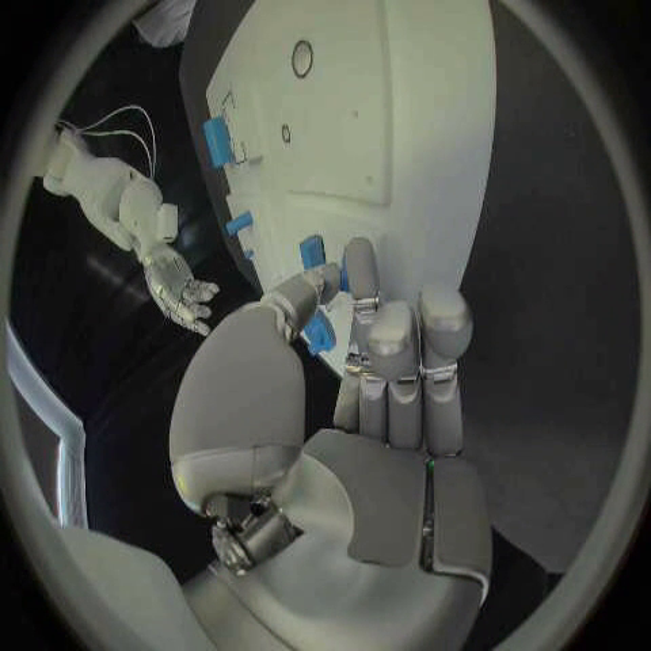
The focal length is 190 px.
Query: depth from camera for pixel (364, 209)
(in mm) Roughly is fine. Return JSON.
Result: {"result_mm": 110}
Query: What's the camera depth reading for pixel (453, 210) (mm)? Roughly is fine. Return JSON.
Result: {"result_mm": 71}
Query: What is the depth value of pixel (255, 257) (mm)? Roughly is fine. Return JSON.
Result: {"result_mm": 323}
